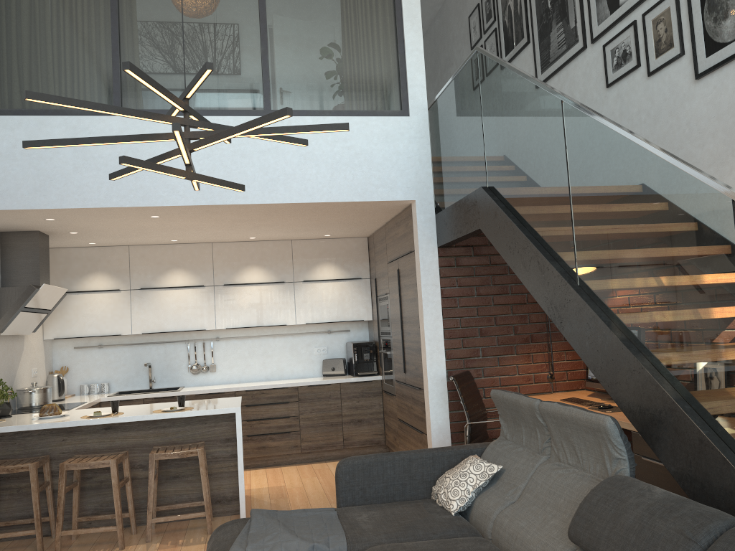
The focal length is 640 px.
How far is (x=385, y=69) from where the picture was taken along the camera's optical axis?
5300mm

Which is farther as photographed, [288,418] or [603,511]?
[288,418]

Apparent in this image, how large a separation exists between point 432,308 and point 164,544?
102 inches

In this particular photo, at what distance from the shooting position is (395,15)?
5354mm

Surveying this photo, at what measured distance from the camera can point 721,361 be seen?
220 centimetres

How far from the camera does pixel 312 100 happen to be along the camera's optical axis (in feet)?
16.9

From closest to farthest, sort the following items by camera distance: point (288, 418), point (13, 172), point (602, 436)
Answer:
point (602, 436), point (13, 172), point (288, 418)

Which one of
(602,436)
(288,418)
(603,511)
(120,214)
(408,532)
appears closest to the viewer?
(603,511)

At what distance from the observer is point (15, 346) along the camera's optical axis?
5.73 m

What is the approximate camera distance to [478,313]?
17.1 ft

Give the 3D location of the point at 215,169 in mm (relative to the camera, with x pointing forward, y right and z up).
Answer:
(4921, -1174, 819)

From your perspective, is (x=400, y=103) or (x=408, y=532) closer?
(x=408, y=532)

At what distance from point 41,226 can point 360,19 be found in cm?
319

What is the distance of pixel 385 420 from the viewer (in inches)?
267

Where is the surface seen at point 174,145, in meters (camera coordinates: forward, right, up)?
(4.88, -1.48, 1.00)

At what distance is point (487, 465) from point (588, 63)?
11.0 ft

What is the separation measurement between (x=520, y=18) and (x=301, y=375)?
4418 millimetres

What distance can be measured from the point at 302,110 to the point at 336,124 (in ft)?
9.49

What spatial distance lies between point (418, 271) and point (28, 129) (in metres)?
3.14

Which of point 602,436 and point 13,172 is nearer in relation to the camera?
point 602,436

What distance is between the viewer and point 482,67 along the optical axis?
4.19m

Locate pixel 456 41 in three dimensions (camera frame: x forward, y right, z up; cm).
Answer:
(801, 112, 295)

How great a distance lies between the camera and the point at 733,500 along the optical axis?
211cm
